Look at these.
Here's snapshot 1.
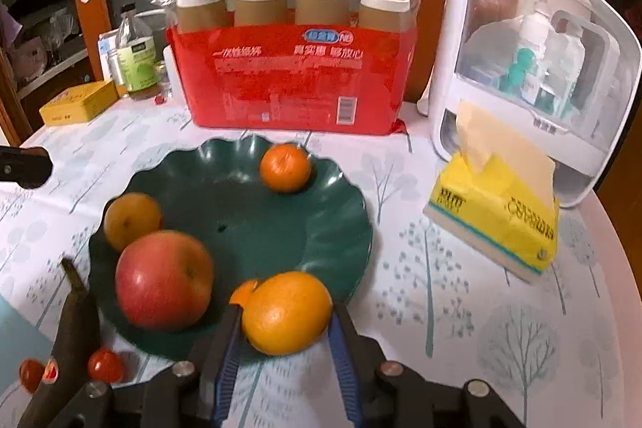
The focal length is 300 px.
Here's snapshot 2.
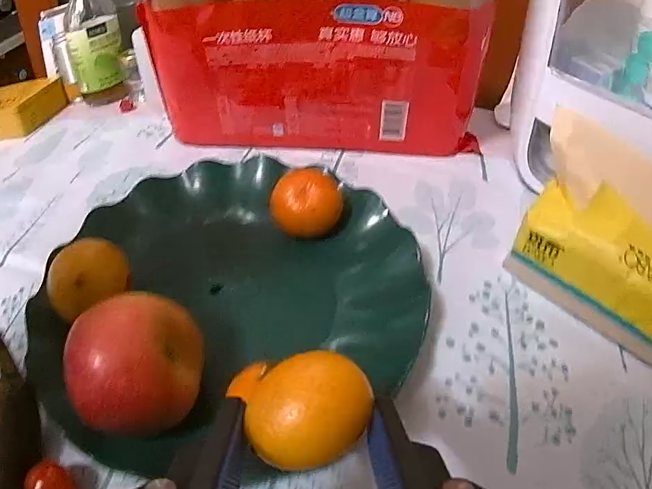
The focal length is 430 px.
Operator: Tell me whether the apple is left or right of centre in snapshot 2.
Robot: left
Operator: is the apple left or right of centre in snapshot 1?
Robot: left
